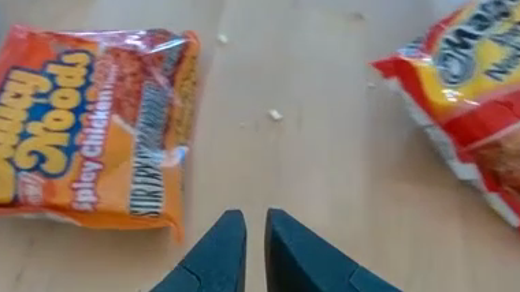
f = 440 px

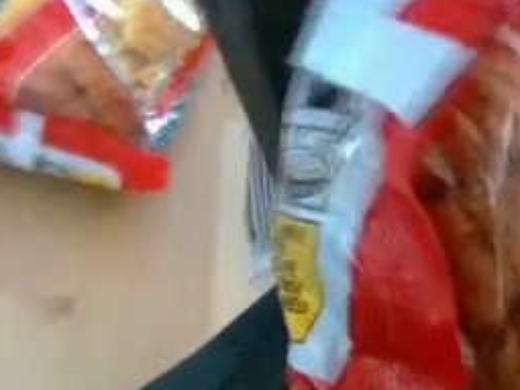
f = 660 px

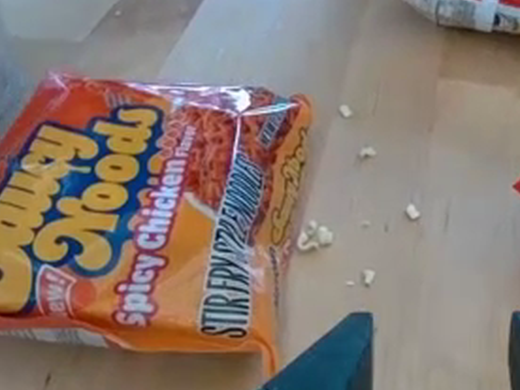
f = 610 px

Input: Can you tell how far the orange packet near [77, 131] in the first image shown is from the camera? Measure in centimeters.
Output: 19.6 cm
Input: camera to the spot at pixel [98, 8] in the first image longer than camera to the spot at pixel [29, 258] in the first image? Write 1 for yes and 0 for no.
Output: 1
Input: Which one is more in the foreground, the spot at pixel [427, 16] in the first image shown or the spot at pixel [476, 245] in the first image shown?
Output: The spot at pixel [476, 245] in the first image shown
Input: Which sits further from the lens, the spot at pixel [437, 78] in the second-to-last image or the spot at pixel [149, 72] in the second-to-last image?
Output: The spot at pixel [149, 72] in the second-to-last image
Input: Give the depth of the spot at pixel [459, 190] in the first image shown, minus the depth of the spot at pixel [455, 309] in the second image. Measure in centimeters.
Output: 16.4 cm
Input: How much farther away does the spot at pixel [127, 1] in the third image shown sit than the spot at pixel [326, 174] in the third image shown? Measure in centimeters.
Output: 11.0 cm
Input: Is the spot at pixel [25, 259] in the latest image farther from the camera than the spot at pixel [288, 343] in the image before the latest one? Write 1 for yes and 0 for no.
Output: 1
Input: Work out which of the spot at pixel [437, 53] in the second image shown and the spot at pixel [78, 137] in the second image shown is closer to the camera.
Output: The spot at pixel [437, 53] in the second image shown
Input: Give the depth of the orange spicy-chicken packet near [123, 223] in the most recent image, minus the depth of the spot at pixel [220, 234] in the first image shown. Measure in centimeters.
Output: 11.6 cm
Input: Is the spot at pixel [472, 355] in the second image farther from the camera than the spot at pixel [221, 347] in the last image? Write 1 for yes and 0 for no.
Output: 0
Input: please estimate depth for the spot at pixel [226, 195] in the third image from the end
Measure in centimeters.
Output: 22.5 cm
